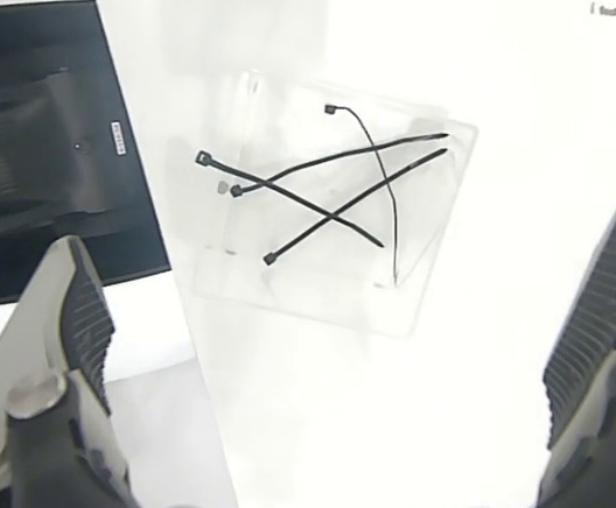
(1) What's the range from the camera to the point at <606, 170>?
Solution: Around 9.0in.
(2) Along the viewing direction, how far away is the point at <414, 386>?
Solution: Around 10.8in.
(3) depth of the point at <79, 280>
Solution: Around 4.4in.
